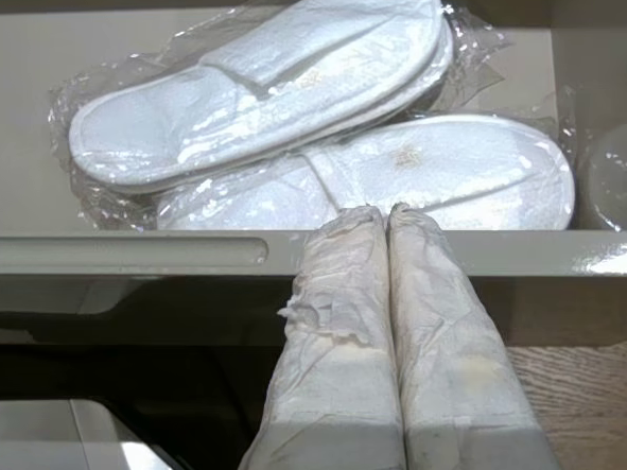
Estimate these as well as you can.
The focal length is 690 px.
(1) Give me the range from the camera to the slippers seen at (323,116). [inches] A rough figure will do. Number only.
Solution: 18
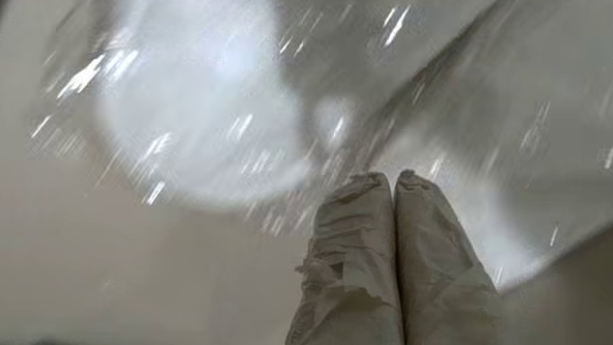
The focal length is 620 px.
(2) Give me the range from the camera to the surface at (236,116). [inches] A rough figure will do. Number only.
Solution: 11
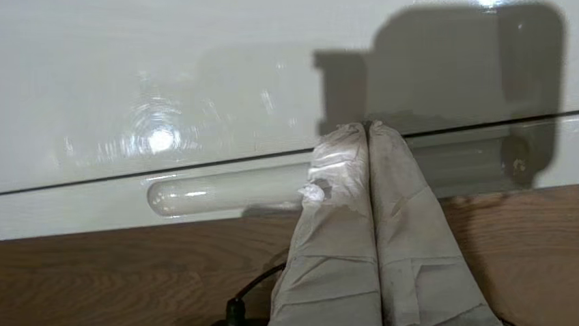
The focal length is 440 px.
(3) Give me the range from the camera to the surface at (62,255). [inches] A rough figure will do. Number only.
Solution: 41
